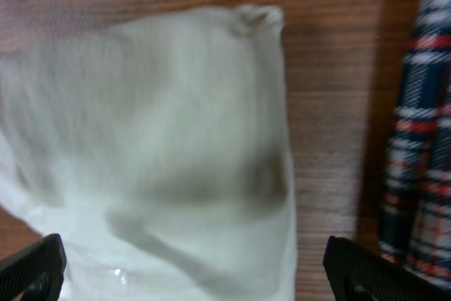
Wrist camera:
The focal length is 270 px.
Give the depth of the plaid cloth at x=427, y=201 relative to the camera.

4.7 inches

can u tell if the plaid cloth at x=427, y=201 is left or right of gripper

right

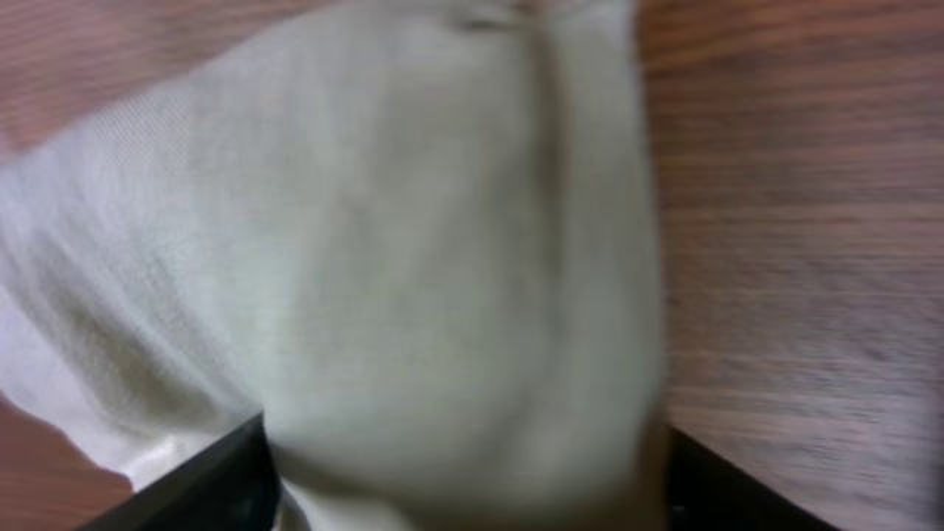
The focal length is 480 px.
Give the depth of the white cloth at x=297, y=251 relative to the camera.

4.8 inches

can u tell if the white cloth at x=297, y=251 is left or right of gripper

left

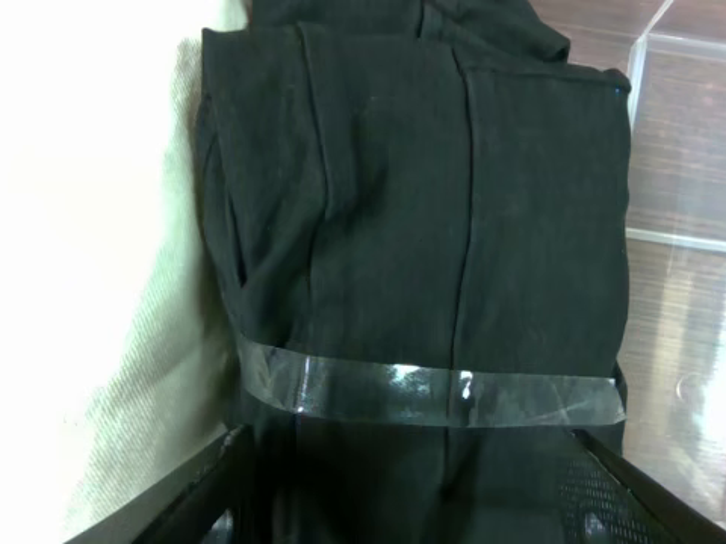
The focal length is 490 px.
Give the depth of the white cloth at x=83, y=375 relative to the camera.

4.2 inches

can u tell if the white cloth at x=83, y=375 is left or right of gripper

left

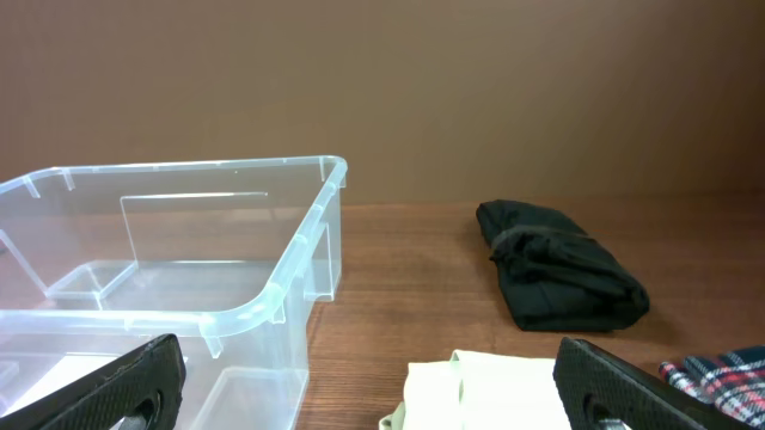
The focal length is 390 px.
Give the depth of the plaid cloth at x=721, y=380 relative to the camera.

10.0 inches

can u tell if the plaid cloth at x=721, y=380 is left or right of gripper

right

